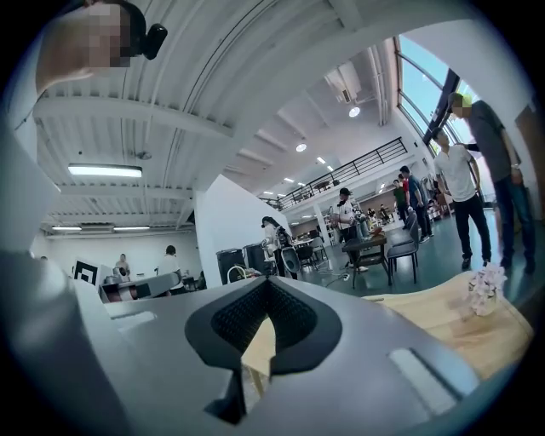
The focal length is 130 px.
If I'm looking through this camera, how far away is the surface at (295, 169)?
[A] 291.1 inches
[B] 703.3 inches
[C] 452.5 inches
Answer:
[A]
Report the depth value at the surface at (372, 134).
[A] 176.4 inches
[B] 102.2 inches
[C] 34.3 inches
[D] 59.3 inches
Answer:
[A]
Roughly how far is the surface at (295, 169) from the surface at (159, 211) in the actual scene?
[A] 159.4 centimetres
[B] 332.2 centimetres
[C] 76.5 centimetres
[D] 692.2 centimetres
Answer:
[D]
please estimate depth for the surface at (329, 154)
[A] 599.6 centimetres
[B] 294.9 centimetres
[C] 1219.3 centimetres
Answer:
[A]
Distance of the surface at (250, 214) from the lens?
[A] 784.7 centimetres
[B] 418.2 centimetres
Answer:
[B]
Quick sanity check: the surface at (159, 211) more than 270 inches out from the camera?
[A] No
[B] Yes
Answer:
[A]
